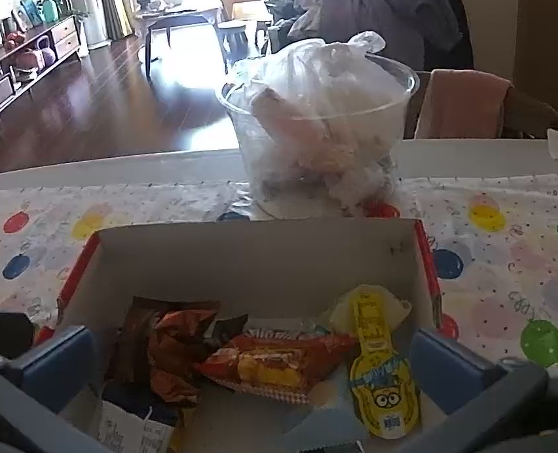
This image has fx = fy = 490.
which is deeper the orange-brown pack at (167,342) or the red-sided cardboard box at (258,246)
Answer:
red-sided cardboard box
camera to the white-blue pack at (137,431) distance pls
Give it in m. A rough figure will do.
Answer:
0.31
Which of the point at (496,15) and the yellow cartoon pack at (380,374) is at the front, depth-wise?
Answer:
yellow cartoon pack at (380,374)
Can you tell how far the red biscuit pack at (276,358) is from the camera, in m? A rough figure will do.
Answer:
0.32
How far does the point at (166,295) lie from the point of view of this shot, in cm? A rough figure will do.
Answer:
44
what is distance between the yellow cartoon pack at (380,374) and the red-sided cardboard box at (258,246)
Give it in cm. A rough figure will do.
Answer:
14
